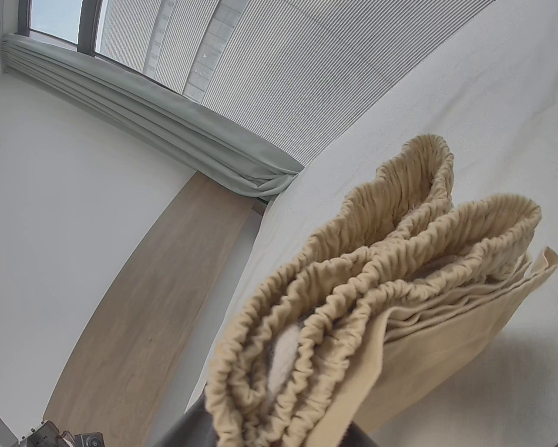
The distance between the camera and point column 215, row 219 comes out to 46.0 inches.
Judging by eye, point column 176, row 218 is 41.9 inches from the camera.
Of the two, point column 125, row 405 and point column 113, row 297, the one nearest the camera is point column 125, row 405.
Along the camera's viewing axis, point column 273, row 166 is 47.7 inches out.
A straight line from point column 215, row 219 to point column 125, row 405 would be 37.1 inches long.
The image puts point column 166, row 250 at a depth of 37.7 inches.
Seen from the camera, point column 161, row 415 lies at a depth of 23.0 inches.
